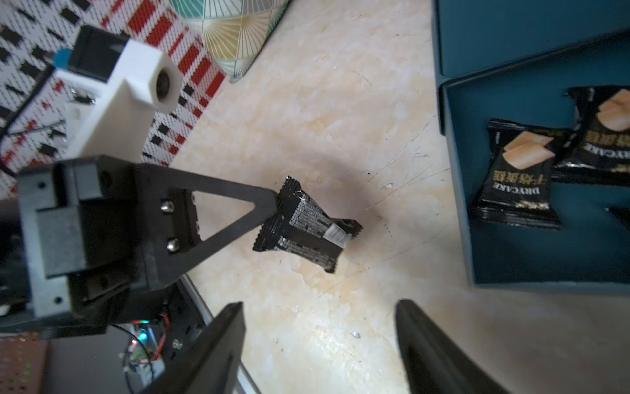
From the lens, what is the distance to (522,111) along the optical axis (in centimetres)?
20.3

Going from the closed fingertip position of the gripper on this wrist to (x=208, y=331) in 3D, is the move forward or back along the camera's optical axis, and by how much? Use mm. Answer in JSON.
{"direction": "back", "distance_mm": 20}

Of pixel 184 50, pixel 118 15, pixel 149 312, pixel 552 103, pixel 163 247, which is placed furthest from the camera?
pixel 184 50

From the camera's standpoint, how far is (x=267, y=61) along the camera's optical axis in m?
0.468

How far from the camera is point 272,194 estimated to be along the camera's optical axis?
0.152 metres

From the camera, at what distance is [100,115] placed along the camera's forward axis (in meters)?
0.126

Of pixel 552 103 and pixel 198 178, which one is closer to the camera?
pixel 198 178

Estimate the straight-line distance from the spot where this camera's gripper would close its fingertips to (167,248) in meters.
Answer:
0.092

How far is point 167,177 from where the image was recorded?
127mm

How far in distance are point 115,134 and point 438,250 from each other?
0.257 m

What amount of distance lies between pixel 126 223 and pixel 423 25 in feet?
1.254

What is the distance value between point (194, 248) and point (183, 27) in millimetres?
594

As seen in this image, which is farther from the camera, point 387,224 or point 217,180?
point 387,224

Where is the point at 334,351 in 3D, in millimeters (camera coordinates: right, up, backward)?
(17, -141, -211)

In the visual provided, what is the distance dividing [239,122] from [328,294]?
0.346m

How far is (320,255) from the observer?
0.170 meters

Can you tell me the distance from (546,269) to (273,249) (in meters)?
0.199

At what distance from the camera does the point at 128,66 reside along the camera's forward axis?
5.13 inches

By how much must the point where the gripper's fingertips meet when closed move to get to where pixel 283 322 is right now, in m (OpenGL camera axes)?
(-0.038, -0.082, -0.150)

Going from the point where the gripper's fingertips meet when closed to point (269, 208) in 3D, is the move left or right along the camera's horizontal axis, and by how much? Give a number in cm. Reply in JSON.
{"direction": "left", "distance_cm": 3.2}

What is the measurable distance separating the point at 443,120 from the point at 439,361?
0.203 meters

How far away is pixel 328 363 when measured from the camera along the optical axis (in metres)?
0.210

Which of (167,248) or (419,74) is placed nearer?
(167,248)

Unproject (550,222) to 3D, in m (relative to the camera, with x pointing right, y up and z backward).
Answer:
(0.168, -0.019, -0.158)

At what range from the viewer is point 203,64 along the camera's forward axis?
1.843ft

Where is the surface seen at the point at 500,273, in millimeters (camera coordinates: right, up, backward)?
(144, -58, -172)

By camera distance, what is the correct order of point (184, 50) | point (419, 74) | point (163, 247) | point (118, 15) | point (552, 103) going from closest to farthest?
point (163, 247), point (552, 103), point (419, 74), point (118, 15), point (184, 50)
